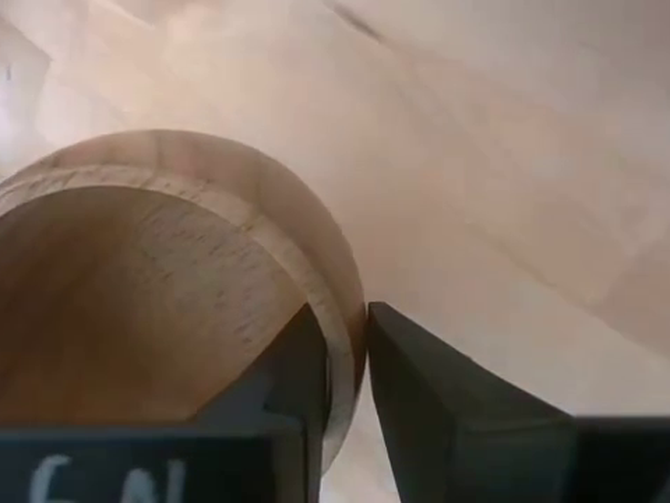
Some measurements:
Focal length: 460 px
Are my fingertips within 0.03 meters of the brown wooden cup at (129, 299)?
No
